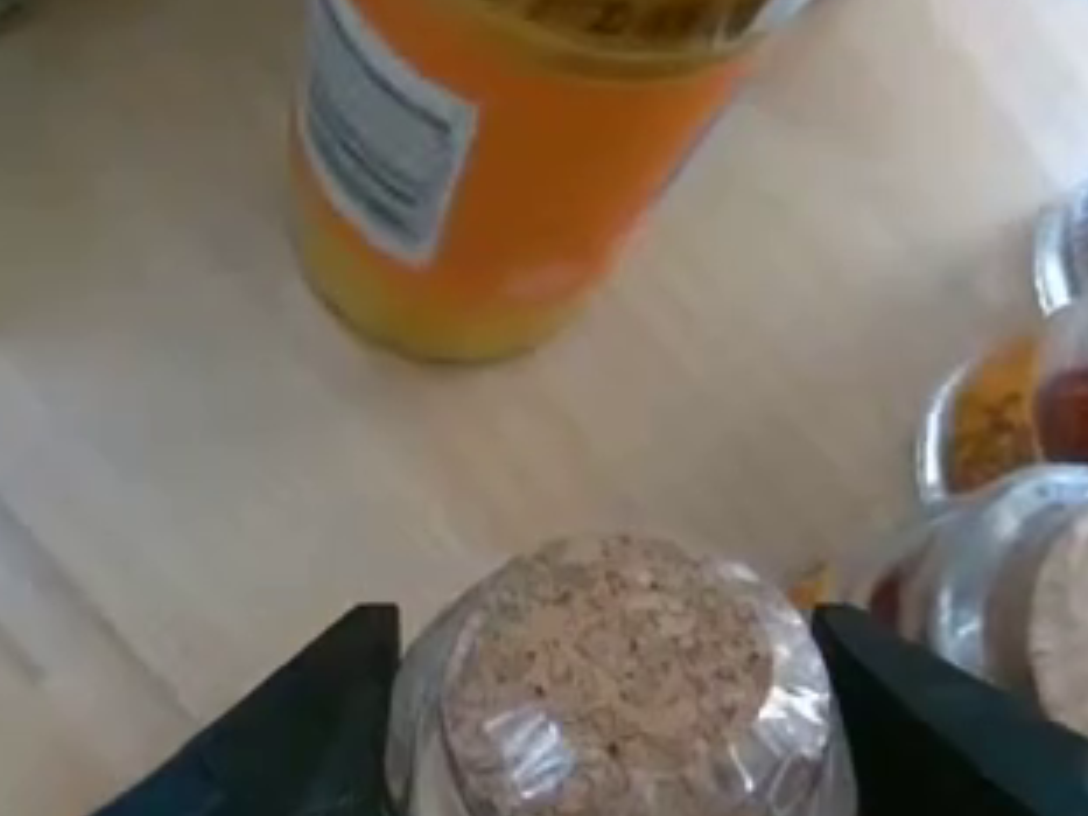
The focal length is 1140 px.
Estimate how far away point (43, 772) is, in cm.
17.3
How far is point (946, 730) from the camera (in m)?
0.078
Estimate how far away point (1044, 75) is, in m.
0.213
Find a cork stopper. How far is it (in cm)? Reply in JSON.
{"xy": [638, 719], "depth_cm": 8.5}
